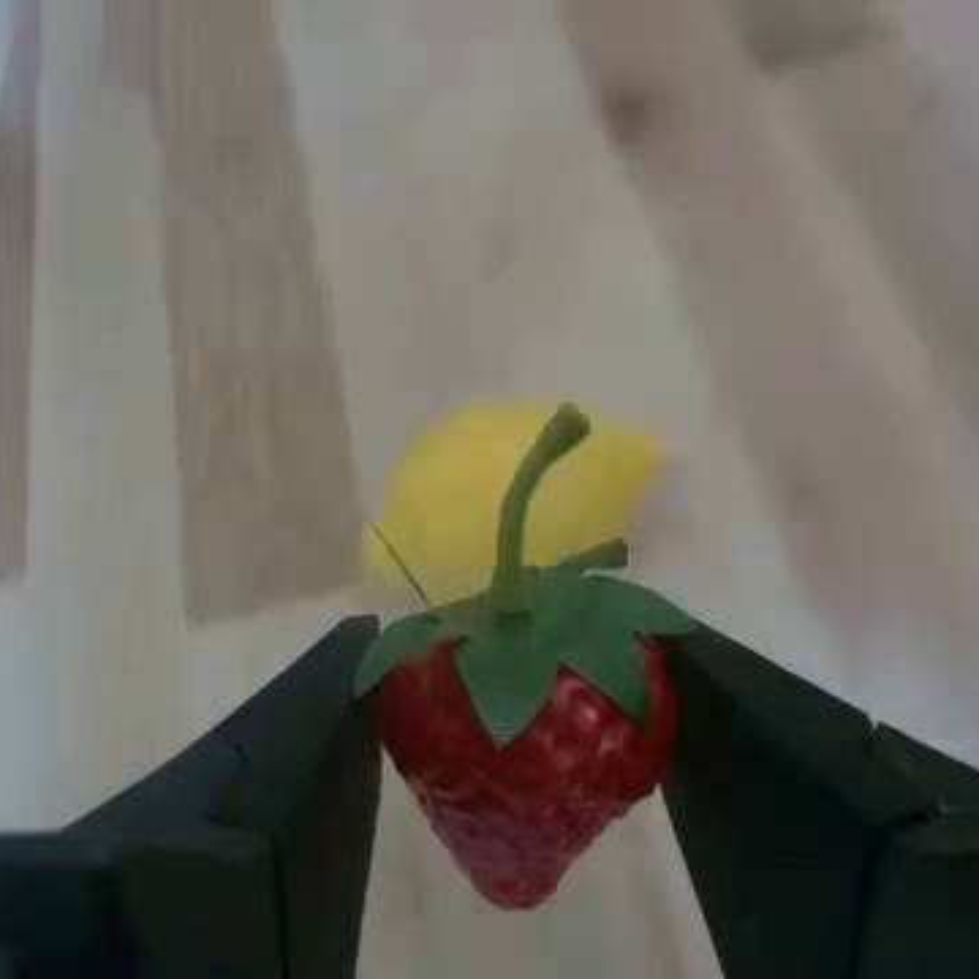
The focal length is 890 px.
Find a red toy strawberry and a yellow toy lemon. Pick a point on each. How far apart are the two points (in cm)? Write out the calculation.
Red toy strawberry: pixel (520, 675), depth ≈ 8.8 cm
Yellow toy lemon: pixel (586, 490), depth ≈ 17.6 cm
Offset in the image plane ≈ 2.9 cm
Depth offset = 17.6 − 8.8 = 8.8 cm
Straight-line distance = √(offset in the image plane² + depth offset²) = √(2.9² + 8.8²) = 9.3 cm
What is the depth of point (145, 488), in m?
0.231
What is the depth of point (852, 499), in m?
0.189
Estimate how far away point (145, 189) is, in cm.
28.0
